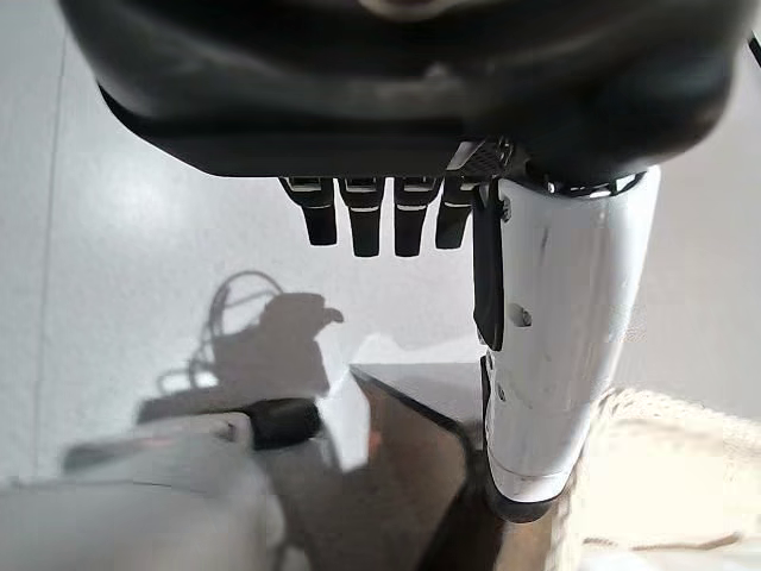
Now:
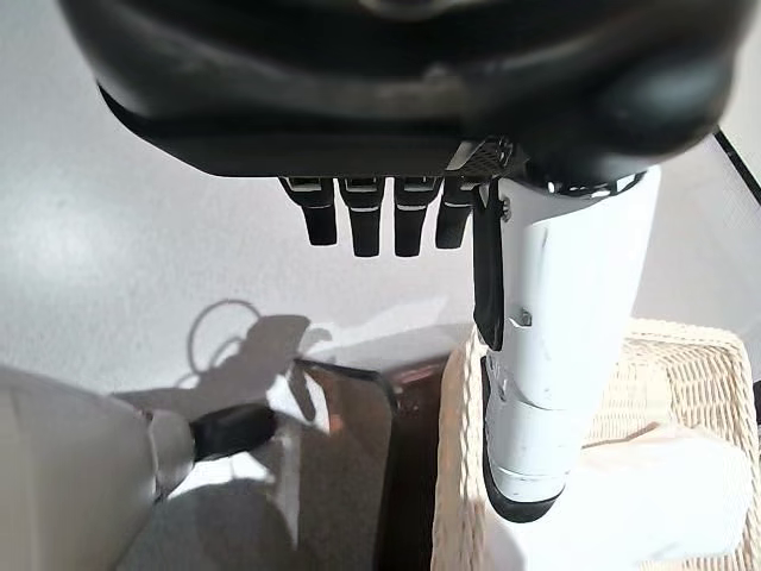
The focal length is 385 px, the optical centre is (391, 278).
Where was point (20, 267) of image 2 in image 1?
[130, 225]
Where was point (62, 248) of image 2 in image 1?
[168, 215]
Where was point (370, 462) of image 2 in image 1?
[401, 486]
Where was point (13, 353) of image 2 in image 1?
[108, 303]
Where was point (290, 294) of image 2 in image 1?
[359, 301]
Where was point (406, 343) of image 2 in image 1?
[461, 375]
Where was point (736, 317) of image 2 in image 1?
out of view
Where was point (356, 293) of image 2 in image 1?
[422, 313]
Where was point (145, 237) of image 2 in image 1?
[241, 219]
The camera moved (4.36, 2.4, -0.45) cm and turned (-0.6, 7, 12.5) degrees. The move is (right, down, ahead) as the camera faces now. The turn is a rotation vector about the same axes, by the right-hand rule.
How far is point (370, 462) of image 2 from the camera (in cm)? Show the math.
In image 1: (401, 486)
Lens distortion: small
Without the rotation = (401, 486) rotated by (0.6, -7, -12.5) degrees = (398, 478)
Disparity in x = 398 - 370 = 28 px
Pixels from centre = 398 - 391 = 7 px
Depth = (focal length * move right - pixels from centre * move ahead) / disparity = (385 * 4.36 - 7 * (-0.45)) / 28 = (1678.6 - (-3.15)) / 28 = 1681.75 / 28 = 60.1 cm
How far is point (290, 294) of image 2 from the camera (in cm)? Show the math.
In image 1: (359, 301)
Lens distortion: small
Without the rotation = (359, 301) rotated by (0.6, -7, -12.5) degrees = (317, 309)
Disparity in x = 317 - 290 = 27 px
Pixels from centre = 317 - 391 = -74 px
Depth = (focal length * move right - pixels from centre * move ahead) / disparity = (385 * 4.36 - (-74) * (-0.45)) / 27 = (1678.6 - 33.3) / 27 = 1645.3 / 27 = 60.9 cm
